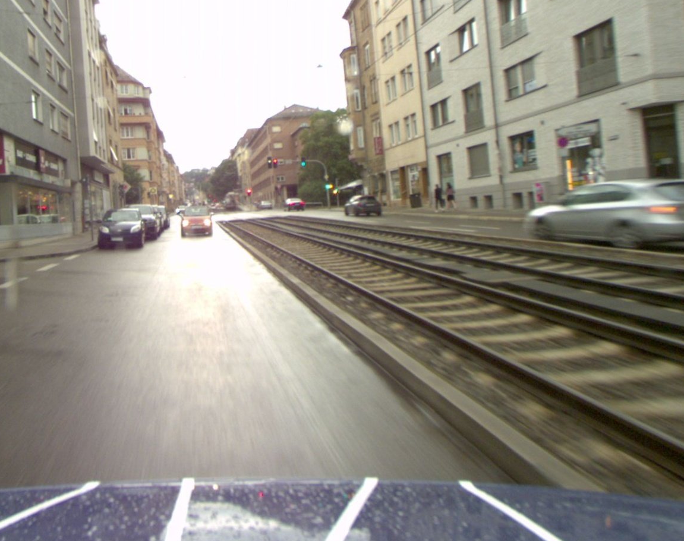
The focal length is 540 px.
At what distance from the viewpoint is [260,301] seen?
9178 mm

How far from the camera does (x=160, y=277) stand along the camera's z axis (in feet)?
38.9

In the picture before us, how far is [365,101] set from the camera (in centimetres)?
5085

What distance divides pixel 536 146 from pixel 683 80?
30.4 ft

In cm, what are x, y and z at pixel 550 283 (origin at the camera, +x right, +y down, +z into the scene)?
(300, 14, 971)

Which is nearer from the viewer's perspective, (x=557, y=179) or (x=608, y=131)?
(x=608, y=131)

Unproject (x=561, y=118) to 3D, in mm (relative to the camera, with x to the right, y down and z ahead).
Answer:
(8920, -6721, 26431)

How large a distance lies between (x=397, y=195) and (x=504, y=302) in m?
39.1

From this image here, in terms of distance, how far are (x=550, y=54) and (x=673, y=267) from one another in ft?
61.6

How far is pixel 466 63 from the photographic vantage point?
1303 inches

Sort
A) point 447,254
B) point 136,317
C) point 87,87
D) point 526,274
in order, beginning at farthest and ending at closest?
point 87,87 > point 447,254 > point 526,274 > point 136,317

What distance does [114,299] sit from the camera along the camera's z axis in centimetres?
903

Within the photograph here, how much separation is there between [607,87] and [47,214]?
23688 mm

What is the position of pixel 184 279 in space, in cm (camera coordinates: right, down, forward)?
(-352, 24, 1161)

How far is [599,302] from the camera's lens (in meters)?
8.62

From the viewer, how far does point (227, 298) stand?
9.49 meters

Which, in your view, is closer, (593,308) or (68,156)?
(593,308)

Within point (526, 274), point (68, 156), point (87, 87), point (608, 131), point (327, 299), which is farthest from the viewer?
point (87, 87)

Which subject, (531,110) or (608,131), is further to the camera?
(531,110)

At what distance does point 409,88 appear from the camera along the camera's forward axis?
4186 centimetres

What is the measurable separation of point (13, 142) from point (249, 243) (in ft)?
33.0

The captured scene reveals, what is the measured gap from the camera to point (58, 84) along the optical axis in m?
24.2

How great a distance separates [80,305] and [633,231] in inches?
419
